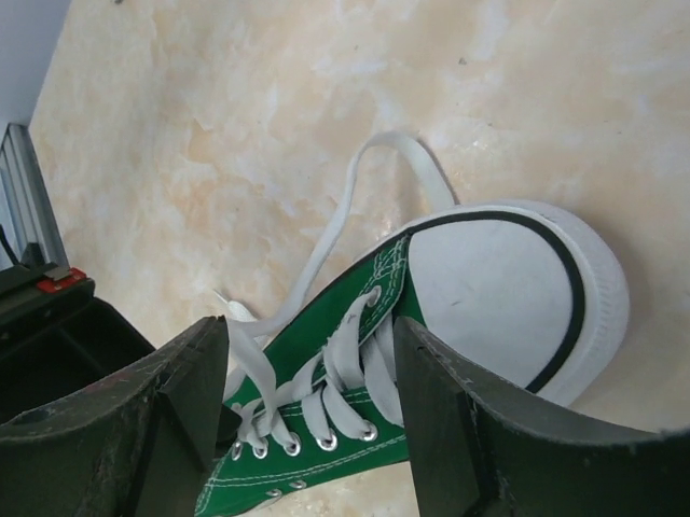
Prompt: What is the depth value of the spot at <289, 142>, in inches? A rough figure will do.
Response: 11 inches.

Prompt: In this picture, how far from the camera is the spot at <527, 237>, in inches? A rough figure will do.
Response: 6 inches.

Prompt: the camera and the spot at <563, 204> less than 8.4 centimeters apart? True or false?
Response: False.

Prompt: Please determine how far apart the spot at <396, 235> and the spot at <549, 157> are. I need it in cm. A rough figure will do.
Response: 7 centimeters.

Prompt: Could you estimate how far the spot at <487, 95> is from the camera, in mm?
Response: 201 millimeters.

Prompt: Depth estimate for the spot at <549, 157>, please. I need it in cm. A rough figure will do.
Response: 19 centimeters.

